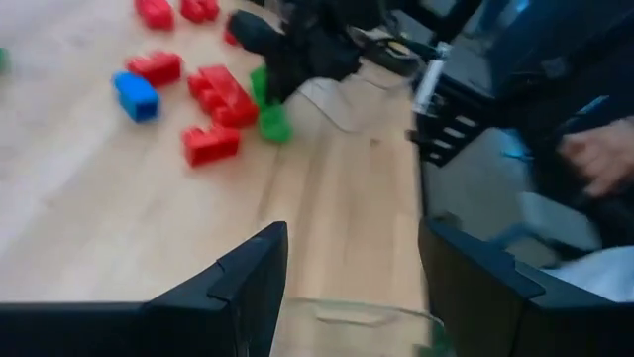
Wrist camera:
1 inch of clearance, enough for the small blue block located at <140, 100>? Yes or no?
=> no
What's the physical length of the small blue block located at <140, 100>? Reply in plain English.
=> Taking its longest dimension, the small blue block located at <140, 100> measures about 2.5 inches.
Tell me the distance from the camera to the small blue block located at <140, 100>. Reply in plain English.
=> The distance between the lens and the small blue block located at <140, 100> is 14.3 inches.
